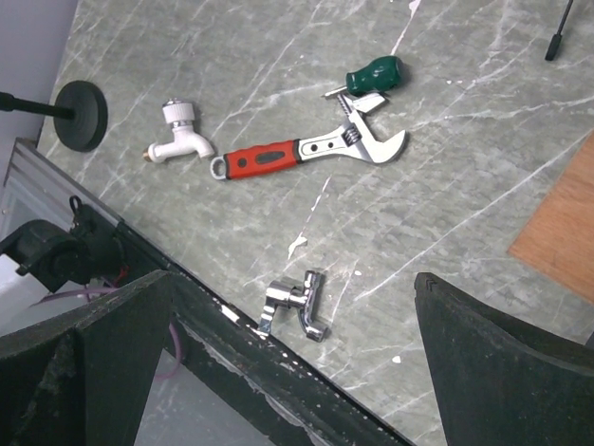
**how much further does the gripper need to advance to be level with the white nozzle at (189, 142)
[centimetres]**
34.7

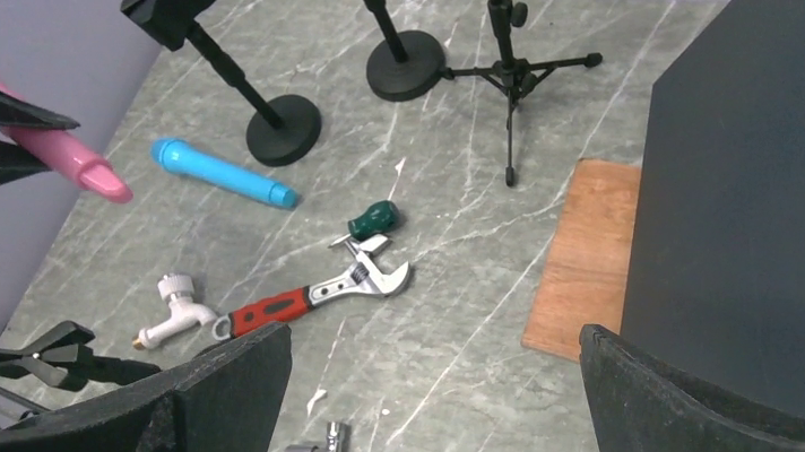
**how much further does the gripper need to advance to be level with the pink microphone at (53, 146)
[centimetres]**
24.8

